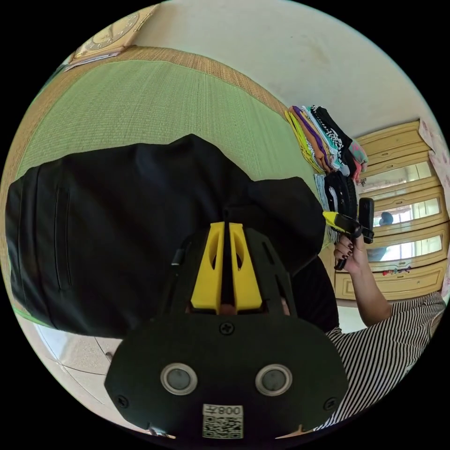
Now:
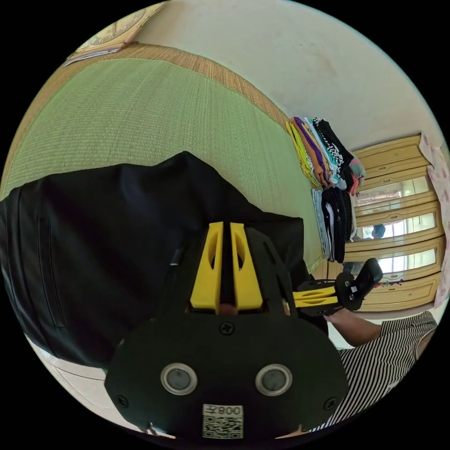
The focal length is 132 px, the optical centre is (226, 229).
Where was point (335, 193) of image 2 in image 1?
[337, 177]
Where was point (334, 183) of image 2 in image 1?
[336, 168]
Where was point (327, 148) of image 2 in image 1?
[326, 133]
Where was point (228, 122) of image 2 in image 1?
[228, 111]
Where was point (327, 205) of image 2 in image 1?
[330, 188]
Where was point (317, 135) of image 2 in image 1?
[316, 122]
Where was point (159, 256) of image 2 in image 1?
[170, 220]
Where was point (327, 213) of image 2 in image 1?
[330, 196]
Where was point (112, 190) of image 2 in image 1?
[128, 165]
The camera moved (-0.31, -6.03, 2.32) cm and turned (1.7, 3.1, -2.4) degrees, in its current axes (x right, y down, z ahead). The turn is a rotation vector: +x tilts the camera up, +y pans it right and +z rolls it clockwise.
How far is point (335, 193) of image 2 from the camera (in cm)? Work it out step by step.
Match in image 1: (337, 177)
Lens distortion: too large to triangulate
Depth by eye ≈ 68.1 cm
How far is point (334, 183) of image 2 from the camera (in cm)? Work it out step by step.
Match in image 1: (336, 168)
Lens distortion: too large to triangulate
Depth by eye ≈ 82.2 cm
